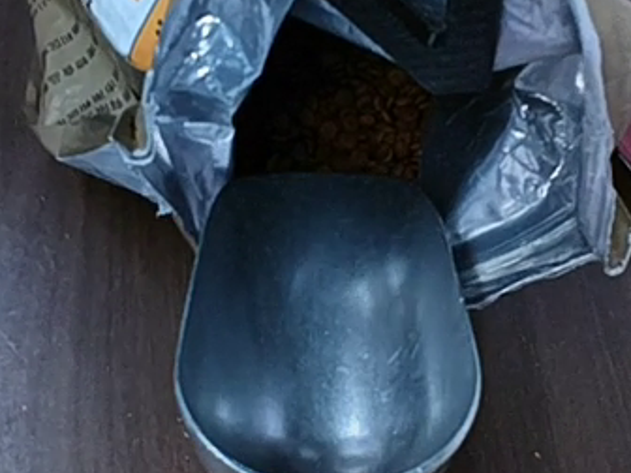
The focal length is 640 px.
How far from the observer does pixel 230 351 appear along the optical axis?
0.108 meters

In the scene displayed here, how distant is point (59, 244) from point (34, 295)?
27mm

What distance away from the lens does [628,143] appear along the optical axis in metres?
0.359

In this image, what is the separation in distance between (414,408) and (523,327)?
0.221 meters

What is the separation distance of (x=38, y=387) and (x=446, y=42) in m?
0.223

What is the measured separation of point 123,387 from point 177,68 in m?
0.163

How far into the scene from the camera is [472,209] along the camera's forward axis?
0.186 meters

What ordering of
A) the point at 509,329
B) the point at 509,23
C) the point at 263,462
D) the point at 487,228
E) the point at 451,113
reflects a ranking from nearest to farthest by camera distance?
the point at 263,462 < the point at 509,23 < the point at 487,228 < the point at 451,113 < the point at 509,329

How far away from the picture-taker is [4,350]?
0.257 metres

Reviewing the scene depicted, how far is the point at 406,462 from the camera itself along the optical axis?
0.322 feet

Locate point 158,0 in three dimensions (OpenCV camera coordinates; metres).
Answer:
(-0.041, -0.060, 0.153)

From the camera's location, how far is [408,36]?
12.2cm

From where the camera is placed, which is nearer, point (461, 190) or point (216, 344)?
point (216, 344)

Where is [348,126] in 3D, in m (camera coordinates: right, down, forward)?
(0.014, -0.047, 0.267)

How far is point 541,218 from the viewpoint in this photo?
172 mm

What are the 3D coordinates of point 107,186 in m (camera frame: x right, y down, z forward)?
(-0.101, -0.023, 0.298)

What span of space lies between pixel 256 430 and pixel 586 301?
0.876ft

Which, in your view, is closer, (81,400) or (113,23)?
(113,23)

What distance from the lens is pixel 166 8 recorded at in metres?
0.144

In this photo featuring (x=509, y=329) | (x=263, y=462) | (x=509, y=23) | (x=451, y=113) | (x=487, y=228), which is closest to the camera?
(x=263, y=462)

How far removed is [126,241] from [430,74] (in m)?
0.197

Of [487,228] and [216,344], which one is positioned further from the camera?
[487,228]

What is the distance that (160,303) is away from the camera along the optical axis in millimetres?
280
